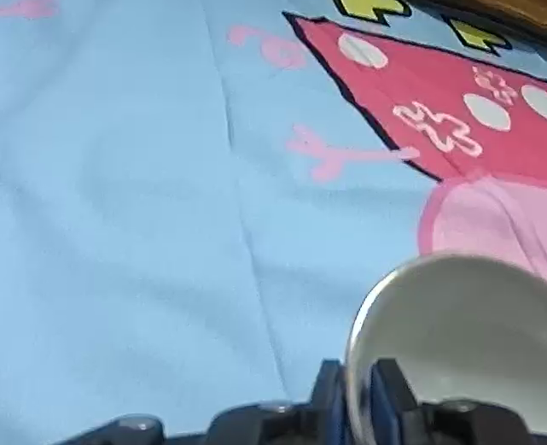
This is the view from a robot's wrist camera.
How far from point [491, 301] is point [108, 136]?
A. 4in
B. 9in
C. 6in
C.
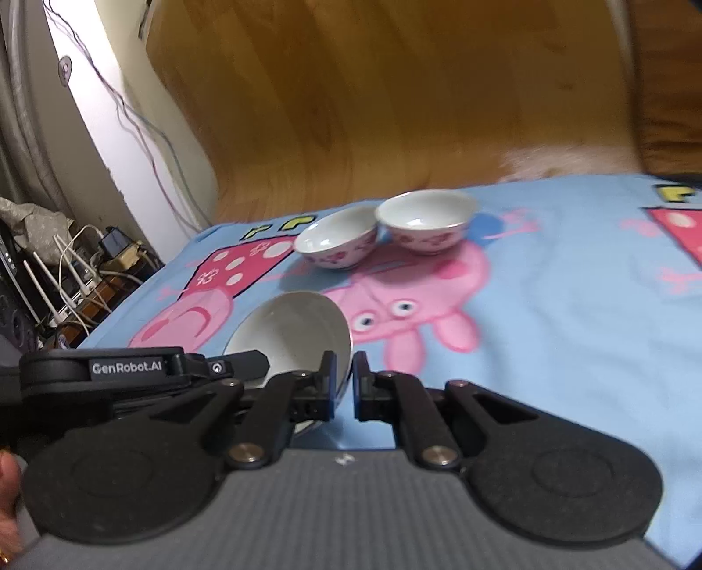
How far from point [175, 140] is point [306, 65]?
A. 27in
B. 15in
C. 50in
D. 91in
B.
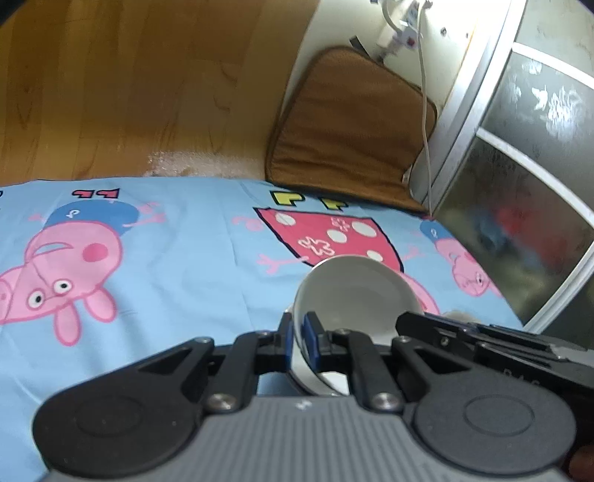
How far from point [434, 69] is point [269, 102]?
A. 10in
B. 25in
C. 39in
D. 16in
D.
